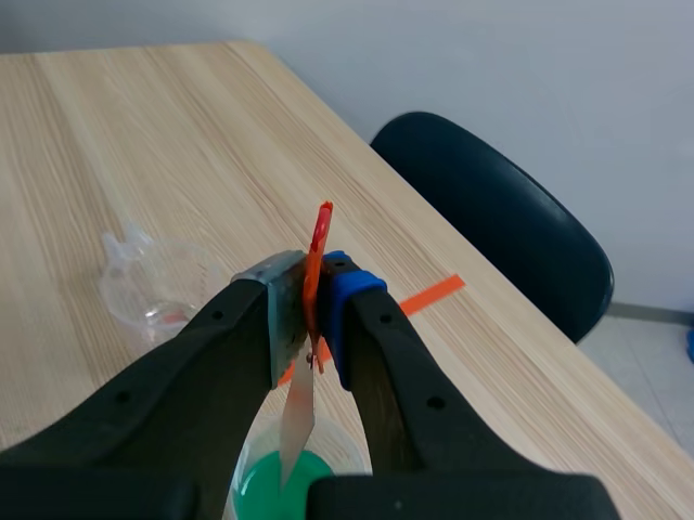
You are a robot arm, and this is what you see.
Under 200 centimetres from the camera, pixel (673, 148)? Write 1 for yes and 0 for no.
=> 1
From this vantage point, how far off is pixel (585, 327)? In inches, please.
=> The camera is 20.7 inches from pixel (585, 327).
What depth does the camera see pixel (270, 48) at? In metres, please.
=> Maybe 0.864 metres.
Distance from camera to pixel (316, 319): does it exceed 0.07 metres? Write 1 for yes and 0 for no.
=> 1
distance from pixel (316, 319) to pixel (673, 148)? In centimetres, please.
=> 127.5 centimetres
